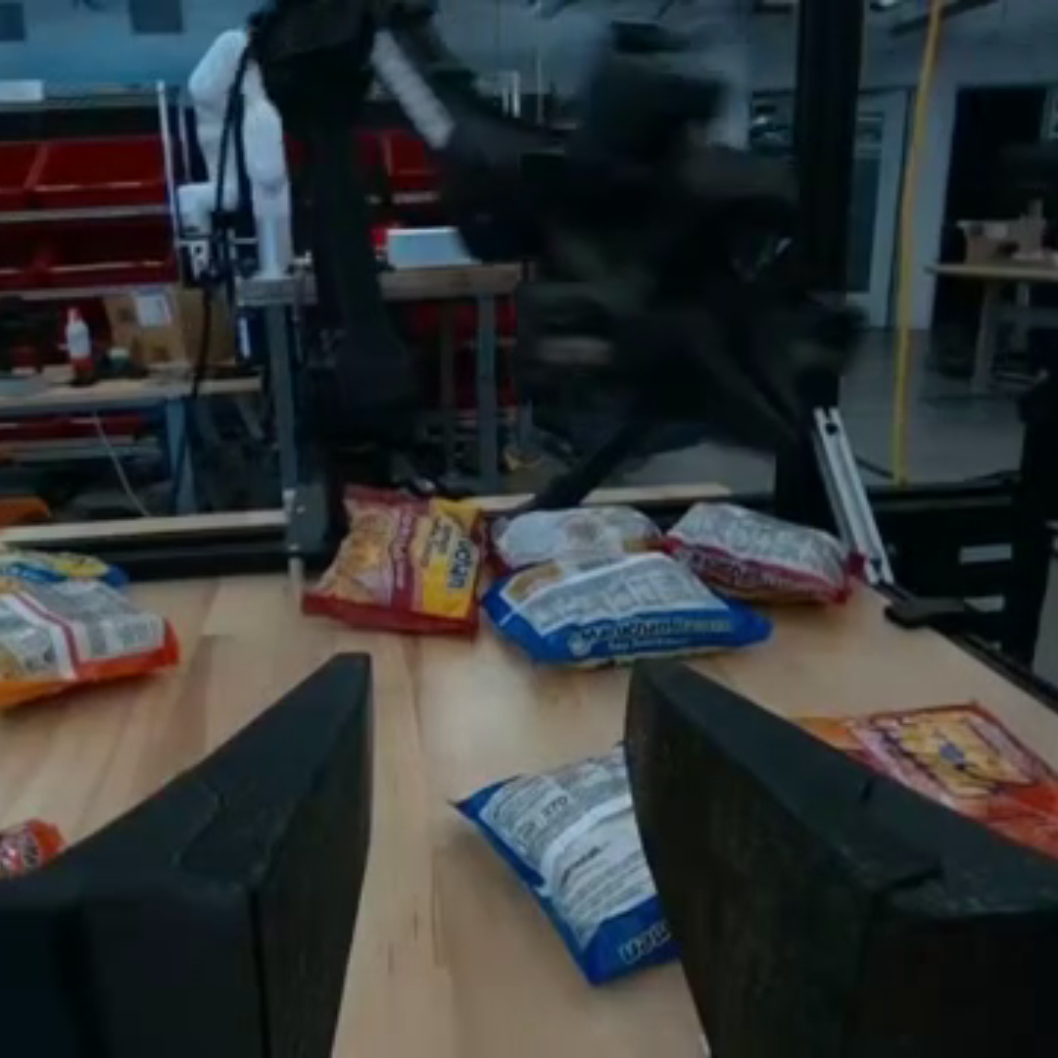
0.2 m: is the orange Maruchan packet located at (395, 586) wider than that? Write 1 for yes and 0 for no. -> 0
